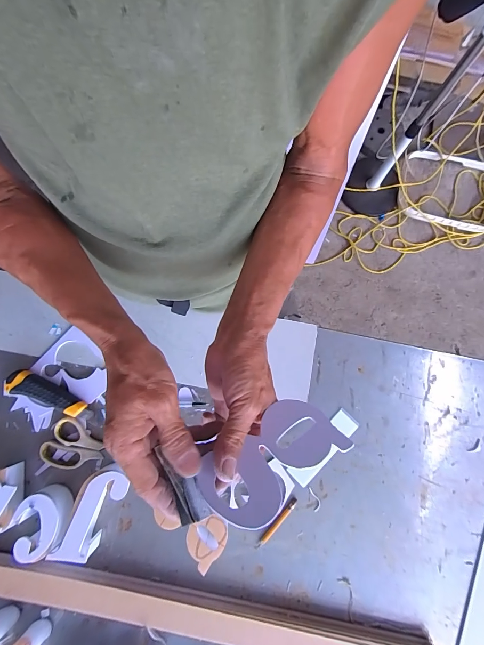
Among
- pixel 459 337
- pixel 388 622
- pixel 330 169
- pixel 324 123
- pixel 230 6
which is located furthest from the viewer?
pixel 459 337

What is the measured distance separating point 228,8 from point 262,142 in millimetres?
114

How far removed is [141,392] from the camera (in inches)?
9.50

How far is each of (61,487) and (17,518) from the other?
2.52 inches

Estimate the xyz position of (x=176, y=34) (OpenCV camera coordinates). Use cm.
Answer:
(-3.7, -16.0, 17.0)

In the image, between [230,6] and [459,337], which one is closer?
[230,6]

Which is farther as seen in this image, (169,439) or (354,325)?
(354,325)

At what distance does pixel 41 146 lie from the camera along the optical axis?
0.245m

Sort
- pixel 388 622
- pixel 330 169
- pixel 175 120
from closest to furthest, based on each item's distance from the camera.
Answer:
1. pixel 175 120
2. pixel 330 169
3. pixel 388 622

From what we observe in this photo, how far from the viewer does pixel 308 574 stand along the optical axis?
0.473 m

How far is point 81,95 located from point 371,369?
51.2cm

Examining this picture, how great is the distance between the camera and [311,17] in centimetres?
18.5

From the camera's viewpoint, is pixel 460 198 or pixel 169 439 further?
pixel 460 198

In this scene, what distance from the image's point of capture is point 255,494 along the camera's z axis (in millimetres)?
249

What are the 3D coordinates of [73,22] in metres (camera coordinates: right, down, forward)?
(-0.086, -0.153, 0.157)

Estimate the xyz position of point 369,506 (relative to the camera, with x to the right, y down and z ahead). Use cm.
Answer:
(20.4, 29.4, 49.0)

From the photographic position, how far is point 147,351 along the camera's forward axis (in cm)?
26.1

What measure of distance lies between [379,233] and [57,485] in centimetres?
141.0

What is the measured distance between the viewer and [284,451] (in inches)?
10.56

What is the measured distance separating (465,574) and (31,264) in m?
0.722

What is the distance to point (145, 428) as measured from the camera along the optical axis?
0.806 ft

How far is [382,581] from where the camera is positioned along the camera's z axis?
1.536 ft

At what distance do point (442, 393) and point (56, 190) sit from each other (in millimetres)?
613
